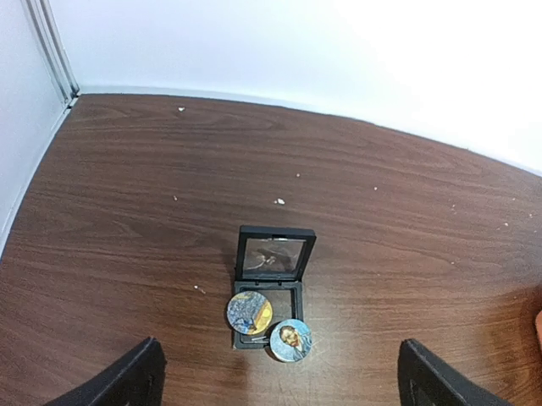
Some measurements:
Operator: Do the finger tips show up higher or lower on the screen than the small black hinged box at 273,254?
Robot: lower
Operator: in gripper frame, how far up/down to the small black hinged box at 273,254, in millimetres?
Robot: down 59
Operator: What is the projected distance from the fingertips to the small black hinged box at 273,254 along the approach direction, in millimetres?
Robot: 162
